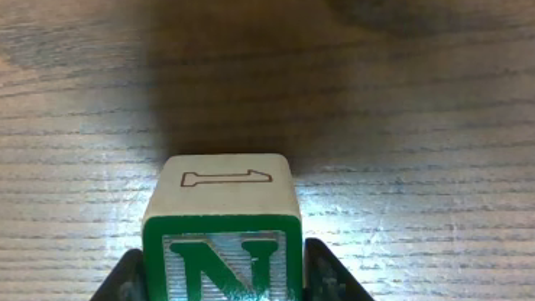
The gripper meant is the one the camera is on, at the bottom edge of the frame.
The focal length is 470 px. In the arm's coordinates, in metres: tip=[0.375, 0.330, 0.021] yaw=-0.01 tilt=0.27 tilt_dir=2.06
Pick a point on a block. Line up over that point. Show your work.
Block: at (223, 219)
Spot straight below the gripper: (212, 287)
Offset right in the image ≈ 0.003 m
Offset up in the image ≈ 0.015 m
Image right, in the arm's axes = (cos(yaw), sin(yaw)) = (cos(-0.01), sin(-0.01)) = (1.000, -0.010)
Image up, in the arm's axes = (-sin(yaw), cos(yaw)) = (0.010, 1.000)
Move = offset right · image right + offset up · image up = 0.003 · (1.000, -0.010) + 0.015 · (0.010, 1.000) = (0.003, 0.015) m
Target = tip + move = (0.375, 0.330) + (0.003, 0.015) = (0.378, 0.345) m
Length of the move = √(0.003² + 0.015²) = 0.015 m
Already lined up (within 0.02 m)? 0.015 < 0.02, so yes
